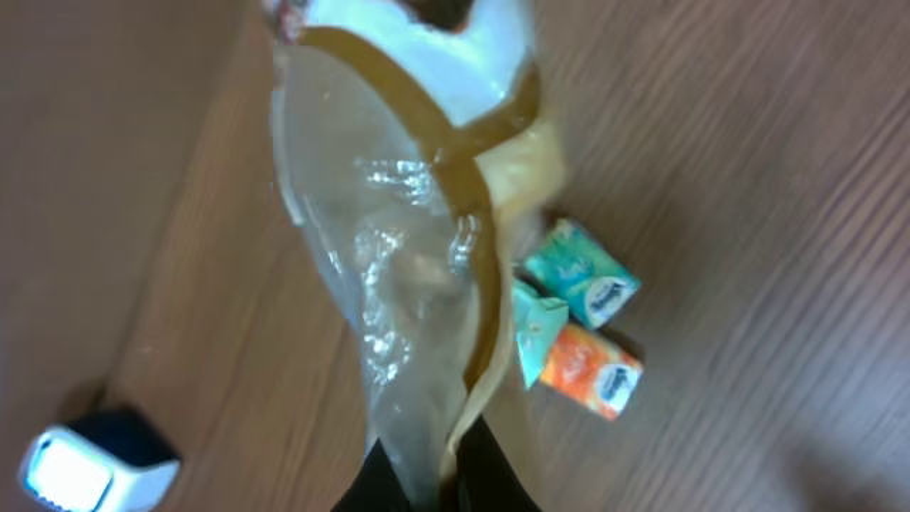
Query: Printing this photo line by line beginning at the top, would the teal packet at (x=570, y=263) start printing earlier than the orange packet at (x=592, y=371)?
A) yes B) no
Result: A
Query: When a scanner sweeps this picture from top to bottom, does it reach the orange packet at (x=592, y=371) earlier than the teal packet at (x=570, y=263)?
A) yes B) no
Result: B
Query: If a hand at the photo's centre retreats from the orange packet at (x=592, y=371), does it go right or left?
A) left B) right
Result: A
